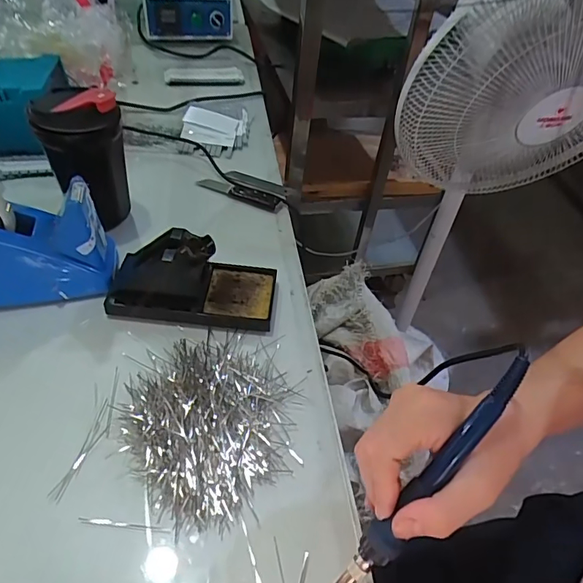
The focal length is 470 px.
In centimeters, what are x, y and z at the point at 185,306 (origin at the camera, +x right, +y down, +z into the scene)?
(-10.3, 1.5, 45.5)

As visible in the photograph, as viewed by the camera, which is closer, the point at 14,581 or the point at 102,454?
the point at 14,581

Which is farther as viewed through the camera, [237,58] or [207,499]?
[237,58]

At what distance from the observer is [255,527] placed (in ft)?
1.095

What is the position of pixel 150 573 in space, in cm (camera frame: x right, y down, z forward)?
(-9.3, 18.5, 30.8)

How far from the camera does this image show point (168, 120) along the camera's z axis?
70.9 centimetres

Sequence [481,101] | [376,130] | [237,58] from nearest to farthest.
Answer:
[481,101], [237,58], [376,130]

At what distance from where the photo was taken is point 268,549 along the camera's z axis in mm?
325

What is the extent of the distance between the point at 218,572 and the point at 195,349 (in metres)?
0.185

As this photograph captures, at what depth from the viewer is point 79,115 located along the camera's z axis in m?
0.436

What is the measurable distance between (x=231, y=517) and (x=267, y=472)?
42 mm

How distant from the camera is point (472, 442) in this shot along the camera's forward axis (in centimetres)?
27.3

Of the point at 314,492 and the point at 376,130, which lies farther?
the point at 376,130

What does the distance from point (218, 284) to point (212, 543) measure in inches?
9.65

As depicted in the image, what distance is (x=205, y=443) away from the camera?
366mm

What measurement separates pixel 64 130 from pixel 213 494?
0.355 m

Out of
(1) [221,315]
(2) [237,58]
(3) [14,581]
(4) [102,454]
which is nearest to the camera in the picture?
(3) [14,581]

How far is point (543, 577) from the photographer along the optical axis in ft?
1.322

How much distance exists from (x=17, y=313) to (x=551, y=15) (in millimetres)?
710

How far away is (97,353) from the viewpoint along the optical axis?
424 mm

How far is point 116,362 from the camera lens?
1.372ft

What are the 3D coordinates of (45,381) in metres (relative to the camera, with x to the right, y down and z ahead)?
(-0.210, 0.077, 0.401)

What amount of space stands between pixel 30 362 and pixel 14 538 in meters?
0.149
